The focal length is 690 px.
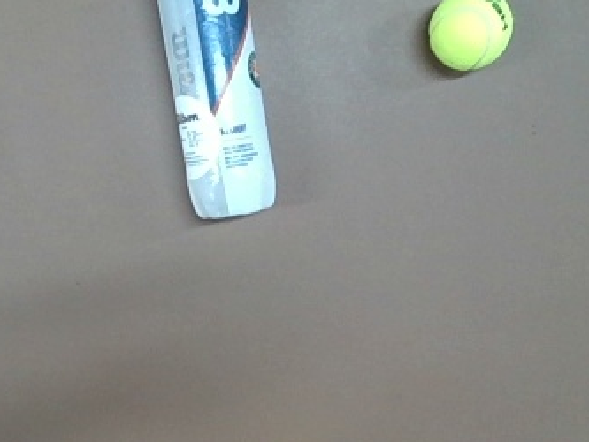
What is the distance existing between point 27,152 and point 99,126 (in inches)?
2.82

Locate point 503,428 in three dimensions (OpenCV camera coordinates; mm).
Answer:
(212, 213, 708)

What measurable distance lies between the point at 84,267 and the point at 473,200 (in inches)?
14.73

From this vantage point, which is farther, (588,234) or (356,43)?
(588,234)

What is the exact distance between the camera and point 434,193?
672mm

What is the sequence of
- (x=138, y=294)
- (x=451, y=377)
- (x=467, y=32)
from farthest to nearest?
(x=451, y=377) > (x=138, y=294) > (x=467, y=32)

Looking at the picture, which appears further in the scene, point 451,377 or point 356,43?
point 451,377

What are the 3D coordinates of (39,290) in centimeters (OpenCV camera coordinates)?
(-24.4, 6.6, 62.9)

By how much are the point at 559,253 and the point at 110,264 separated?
0.432 meters

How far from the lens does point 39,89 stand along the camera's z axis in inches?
24.11

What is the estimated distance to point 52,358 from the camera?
0.637 m

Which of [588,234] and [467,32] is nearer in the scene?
[467,32]

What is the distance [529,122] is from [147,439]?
0.475m

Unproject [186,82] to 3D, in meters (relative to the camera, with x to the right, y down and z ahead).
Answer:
(-0.089, -0.112, 0.568)

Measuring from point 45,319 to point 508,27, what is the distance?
0.484 m

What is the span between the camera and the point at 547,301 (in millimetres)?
699

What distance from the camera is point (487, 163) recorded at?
26.61 inches

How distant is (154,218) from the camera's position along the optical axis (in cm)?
63.9

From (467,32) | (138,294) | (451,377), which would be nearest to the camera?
(467,32)

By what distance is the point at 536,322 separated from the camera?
2.297 feet

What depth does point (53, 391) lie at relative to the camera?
641 mm

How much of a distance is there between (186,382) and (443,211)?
297 millimetres

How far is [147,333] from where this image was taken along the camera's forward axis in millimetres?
648
